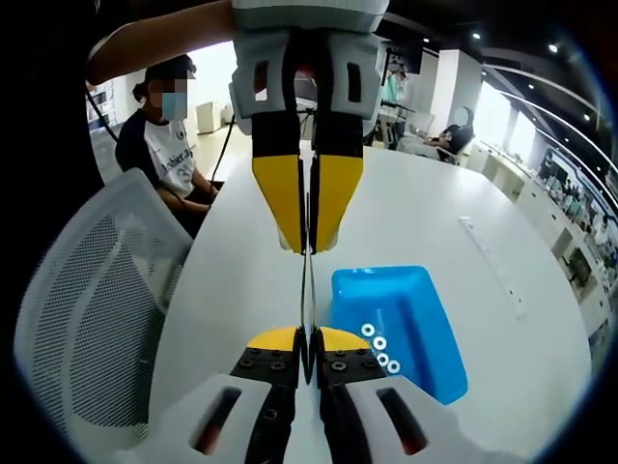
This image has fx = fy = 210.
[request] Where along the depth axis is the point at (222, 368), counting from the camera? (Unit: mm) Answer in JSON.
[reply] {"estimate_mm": 166}
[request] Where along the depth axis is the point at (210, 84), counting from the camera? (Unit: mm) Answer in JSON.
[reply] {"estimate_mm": 2875}
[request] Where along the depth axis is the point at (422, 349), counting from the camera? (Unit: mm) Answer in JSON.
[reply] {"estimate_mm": 188}
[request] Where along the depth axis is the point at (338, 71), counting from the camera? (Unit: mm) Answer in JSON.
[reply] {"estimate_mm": 77}
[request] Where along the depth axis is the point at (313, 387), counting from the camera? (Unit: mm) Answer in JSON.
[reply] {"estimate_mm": 164}
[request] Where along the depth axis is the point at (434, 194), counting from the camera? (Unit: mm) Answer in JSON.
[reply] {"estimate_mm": 488}
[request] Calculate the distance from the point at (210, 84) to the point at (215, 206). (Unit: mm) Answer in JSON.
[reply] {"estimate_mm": 4287}
